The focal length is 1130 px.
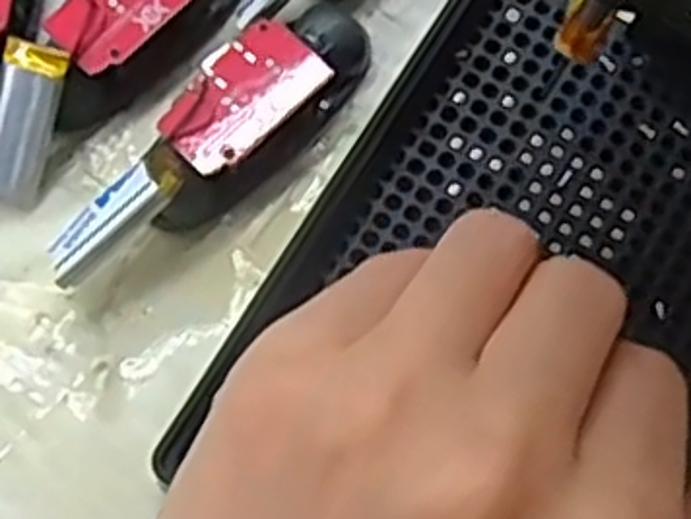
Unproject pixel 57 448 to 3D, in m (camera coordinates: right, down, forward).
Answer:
(-0.060, 0.039, 0.233)

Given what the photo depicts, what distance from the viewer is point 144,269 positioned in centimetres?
24.7

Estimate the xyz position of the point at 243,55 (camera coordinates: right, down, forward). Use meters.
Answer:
(-0.022, -0.044, 0.240)

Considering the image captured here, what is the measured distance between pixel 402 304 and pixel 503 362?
0.02 metres

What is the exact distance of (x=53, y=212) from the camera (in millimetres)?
247

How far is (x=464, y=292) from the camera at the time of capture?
170 mm

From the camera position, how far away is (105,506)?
231mm

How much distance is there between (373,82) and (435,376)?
0.391 ft

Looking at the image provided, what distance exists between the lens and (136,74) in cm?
25.2

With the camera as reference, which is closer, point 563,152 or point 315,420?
point 315,420

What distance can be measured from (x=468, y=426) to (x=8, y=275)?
0.13m

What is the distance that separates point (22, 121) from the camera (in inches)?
9.29

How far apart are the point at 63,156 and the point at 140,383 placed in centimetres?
5.6

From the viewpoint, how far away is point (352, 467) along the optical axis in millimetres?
151

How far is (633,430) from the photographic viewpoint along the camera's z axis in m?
0.16

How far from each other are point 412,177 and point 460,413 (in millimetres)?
94

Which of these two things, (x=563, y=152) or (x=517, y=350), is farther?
(x=563, y=152)

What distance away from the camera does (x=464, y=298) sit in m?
0.17

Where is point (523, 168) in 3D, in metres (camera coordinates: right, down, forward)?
(0.037, -0.019, 0.239)

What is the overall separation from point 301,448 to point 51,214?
11.4 cm
